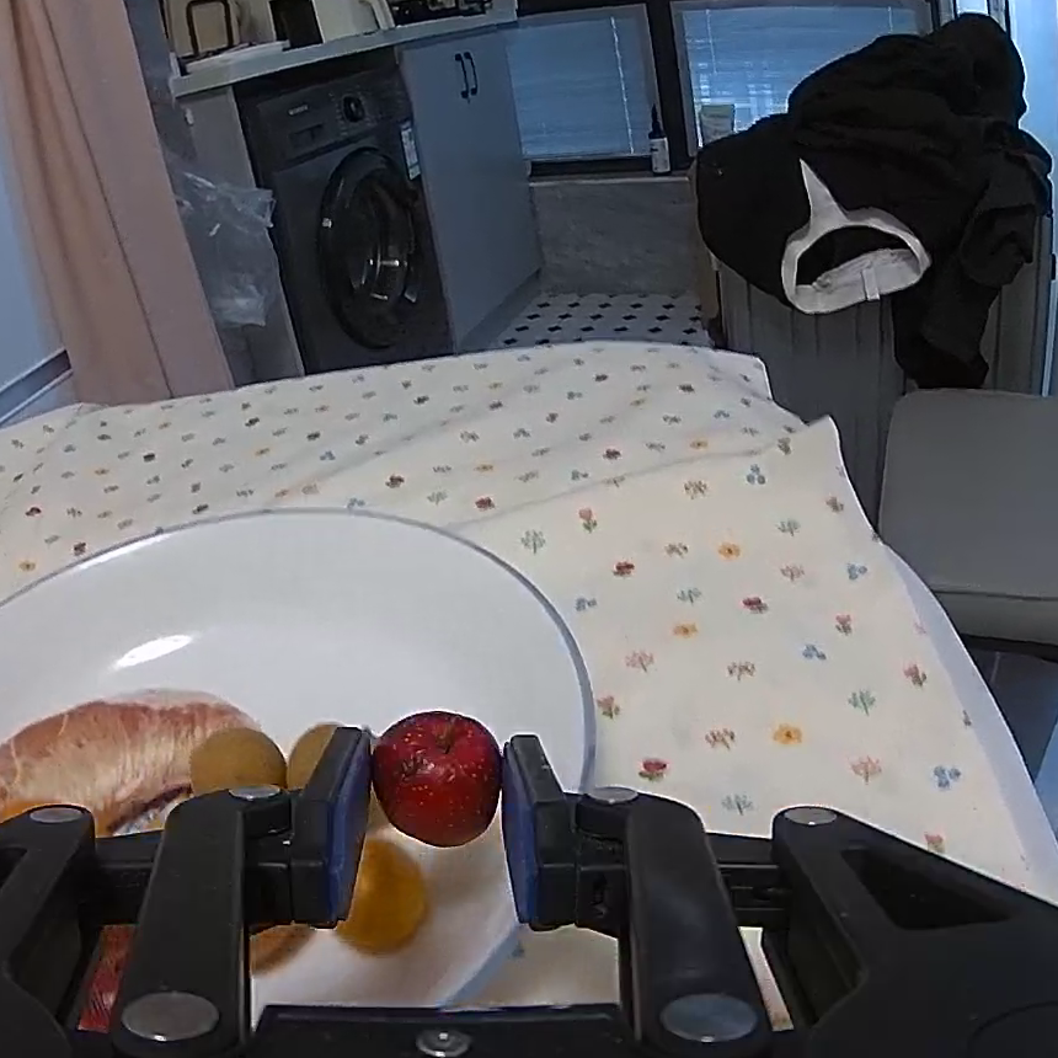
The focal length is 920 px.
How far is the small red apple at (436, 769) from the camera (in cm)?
13.7
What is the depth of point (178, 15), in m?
1.433
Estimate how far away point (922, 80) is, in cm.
88.4
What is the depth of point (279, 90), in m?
1.557
